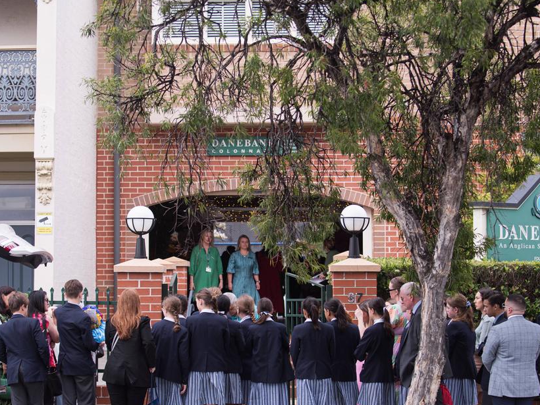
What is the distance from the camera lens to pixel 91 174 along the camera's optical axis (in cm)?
1474

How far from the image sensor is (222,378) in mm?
9195

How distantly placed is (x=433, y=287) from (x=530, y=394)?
2.33 meters

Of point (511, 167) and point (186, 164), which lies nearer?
point (511, 167)

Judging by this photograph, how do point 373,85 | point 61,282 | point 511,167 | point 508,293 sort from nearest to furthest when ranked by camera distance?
1. point 373,85
2. point 511,167
3. point 508,293
4. point 61,282

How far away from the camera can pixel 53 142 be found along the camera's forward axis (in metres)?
13.1

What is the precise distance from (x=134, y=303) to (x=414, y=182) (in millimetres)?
3036

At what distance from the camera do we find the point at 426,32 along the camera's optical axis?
7194mm

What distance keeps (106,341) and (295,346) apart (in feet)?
6.64

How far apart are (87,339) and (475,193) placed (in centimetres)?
473

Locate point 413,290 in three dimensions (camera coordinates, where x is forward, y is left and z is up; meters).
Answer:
(8.50, -1.40, -0.86)

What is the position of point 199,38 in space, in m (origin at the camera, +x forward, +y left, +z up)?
(7.96, 0.65, 1.52)

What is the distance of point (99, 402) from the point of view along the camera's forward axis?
33.2 ft

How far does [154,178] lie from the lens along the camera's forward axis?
14.9 meters

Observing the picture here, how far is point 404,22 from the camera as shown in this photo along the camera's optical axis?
26.9 feet

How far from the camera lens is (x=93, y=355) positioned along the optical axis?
30.8 ft

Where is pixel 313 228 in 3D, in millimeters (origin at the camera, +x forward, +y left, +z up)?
(8411, -425, -249)

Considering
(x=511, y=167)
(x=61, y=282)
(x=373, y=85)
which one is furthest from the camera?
(x=61, y=282)

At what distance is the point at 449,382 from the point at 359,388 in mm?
1030

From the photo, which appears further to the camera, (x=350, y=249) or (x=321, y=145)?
(x=321, y=145)

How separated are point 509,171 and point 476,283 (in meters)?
2.82

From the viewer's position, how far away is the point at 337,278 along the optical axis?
1069 cm

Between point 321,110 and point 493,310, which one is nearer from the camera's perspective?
point 321,110
